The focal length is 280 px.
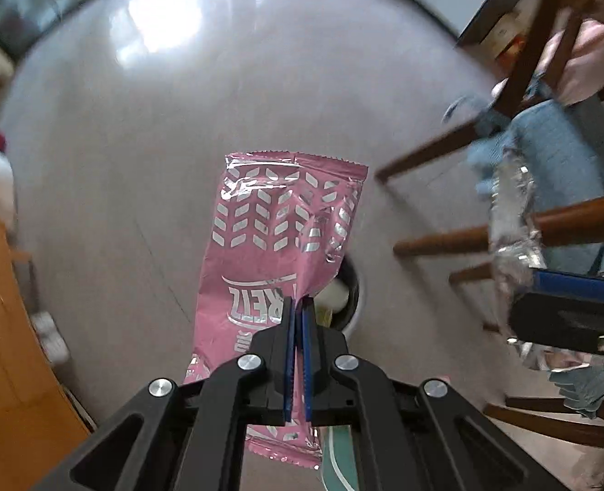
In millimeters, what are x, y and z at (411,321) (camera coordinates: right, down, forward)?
(311, 214, 737)

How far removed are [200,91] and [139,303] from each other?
67.3cm

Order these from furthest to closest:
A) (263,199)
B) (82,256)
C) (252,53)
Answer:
(252,53) → (82,256) → (263,199)

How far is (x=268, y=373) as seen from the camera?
0.251 feet

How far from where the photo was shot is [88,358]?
639 millimetres

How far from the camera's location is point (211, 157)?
74.4 centimetres

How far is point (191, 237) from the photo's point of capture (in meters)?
0.712

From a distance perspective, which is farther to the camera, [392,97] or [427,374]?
[392,97]

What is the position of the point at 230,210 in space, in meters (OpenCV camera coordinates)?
(-0.033, -0.016, 0.128)

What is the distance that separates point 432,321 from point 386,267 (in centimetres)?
22.3

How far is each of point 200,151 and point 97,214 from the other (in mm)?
381

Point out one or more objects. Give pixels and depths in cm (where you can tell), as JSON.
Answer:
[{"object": "wooden chair", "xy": [572, 223]}, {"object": "grey tiled floor", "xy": [137, 116], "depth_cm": 74.4}, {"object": "pink snack wrapper", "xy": [279, 235], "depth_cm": 12.6}, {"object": "round dark-rimmed bin", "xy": [350, 298], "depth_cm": 50.9}]

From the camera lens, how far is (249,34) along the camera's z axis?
0.818 m

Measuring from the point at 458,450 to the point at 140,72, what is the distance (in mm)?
1178

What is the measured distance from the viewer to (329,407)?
0.065m

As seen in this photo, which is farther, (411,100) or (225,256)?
(411,100)

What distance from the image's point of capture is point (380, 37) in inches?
34.00

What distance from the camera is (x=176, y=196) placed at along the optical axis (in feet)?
2.368
